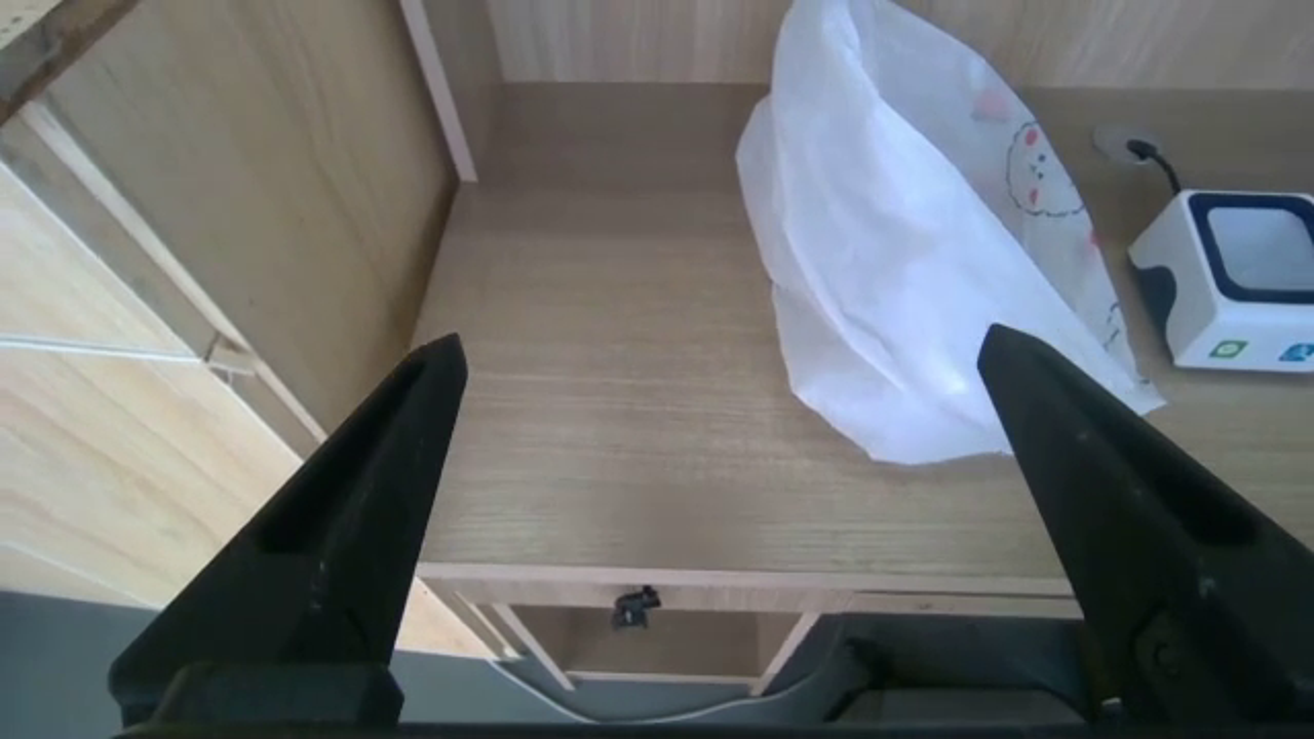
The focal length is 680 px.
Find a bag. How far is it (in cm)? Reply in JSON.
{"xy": [918, 216], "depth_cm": 38.1}
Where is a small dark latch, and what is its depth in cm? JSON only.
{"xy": [641, 602], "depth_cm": 43.4}
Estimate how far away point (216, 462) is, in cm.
45.4
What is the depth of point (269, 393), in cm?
39.3
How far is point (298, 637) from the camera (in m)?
0.07
